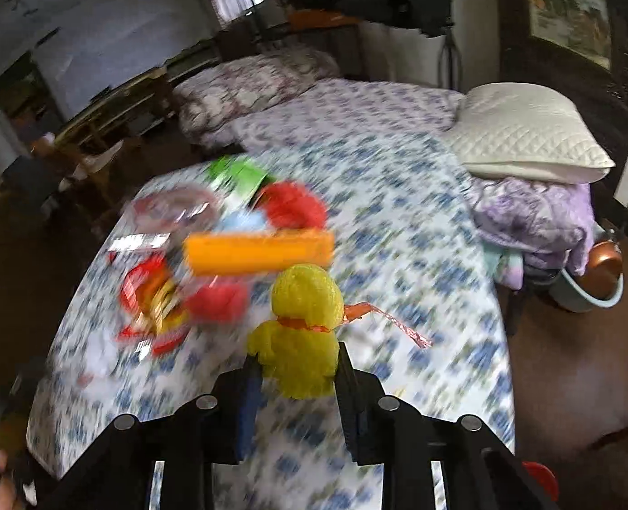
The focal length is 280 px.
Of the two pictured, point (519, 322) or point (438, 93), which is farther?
point (438, 93)

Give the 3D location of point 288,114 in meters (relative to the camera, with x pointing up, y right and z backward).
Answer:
(0.575, -0.097, -1.031)

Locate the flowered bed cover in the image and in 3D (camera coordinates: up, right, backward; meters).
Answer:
(411, 262), at (-0.005, 0.076, -0.210)

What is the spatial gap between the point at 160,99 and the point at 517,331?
2975mm

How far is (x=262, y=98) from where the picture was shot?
3.682 feet

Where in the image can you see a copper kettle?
(601, 271)

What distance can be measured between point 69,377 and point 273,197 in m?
0.294

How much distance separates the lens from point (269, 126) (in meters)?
0.907

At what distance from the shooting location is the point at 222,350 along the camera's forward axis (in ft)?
0.629

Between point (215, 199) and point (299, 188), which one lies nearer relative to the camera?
point (299, 188)

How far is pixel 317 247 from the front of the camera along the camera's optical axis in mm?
188

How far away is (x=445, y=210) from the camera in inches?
9.43

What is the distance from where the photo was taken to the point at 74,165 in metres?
1.113

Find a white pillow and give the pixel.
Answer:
[524,131]

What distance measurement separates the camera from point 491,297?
0.176m

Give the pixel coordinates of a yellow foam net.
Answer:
(303, 326)

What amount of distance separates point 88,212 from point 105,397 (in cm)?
164.8

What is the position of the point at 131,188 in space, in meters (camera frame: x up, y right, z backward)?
(0.461, -1.163, -1.494)

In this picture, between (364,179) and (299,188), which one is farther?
(364,179)

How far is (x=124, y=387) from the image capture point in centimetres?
18.1

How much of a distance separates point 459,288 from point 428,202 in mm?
98
